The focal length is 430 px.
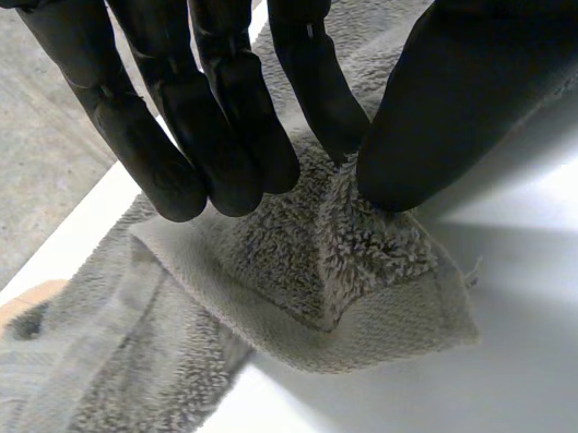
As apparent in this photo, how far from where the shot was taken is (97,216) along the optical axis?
0.519 metres

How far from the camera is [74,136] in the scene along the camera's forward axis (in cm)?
59.3

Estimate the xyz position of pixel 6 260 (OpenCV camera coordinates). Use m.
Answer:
(-0.371, 0.057, 0.551)

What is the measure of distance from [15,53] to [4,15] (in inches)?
1.83

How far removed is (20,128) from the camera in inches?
21.75

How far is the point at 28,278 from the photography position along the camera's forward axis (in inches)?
20.38

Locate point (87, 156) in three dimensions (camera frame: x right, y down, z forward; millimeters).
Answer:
(-286, -85, 604)

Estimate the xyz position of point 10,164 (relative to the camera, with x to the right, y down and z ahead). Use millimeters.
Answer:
(-362, -68, 548)

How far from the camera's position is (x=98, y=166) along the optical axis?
0.613 metres

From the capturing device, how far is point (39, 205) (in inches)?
22.50

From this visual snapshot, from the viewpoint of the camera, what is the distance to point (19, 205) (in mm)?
557

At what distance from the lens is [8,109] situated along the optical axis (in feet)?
1.782

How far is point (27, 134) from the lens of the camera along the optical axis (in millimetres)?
558
